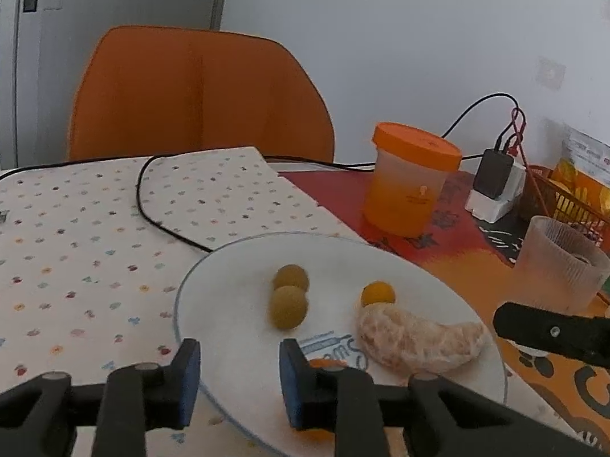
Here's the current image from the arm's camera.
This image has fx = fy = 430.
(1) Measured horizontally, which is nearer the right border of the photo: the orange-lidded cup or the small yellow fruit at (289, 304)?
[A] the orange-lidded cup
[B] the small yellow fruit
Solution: [A]
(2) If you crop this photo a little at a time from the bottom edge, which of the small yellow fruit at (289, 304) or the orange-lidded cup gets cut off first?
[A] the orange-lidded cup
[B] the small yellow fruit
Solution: [B]
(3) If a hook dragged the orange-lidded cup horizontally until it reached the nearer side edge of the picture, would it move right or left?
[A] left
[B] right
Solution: [B]
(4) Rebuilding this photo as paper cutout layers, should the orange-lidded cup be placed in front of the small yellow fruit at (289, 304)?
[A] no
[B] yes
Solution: [A]
